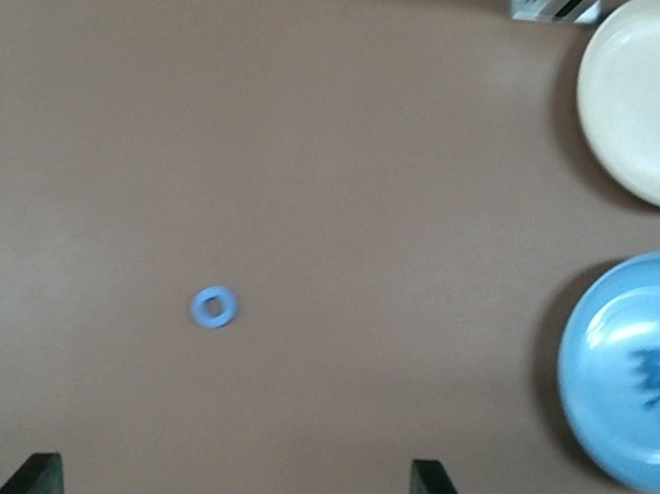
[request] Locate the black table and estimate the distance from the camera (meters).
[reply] No black table in this image
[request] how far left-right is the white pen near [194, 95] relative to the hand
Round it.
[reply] Not in view
